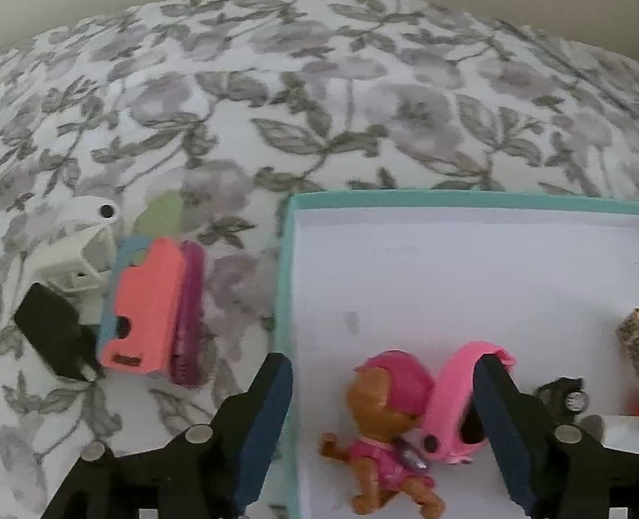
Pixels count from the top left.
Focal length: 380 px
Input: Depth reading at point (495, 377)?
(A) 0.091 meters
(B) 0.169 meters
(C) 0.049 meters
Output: A
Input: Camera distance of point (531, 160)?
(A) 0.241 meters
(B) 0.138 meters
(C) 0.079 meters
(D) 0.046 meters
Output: A
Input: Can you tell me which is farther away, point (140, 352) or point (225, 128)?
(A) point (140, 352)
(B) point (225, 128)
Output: B
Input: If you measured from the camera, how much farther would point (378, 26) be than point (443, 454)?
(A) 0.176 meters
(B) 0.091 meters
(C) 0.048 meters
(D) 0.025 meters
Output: A
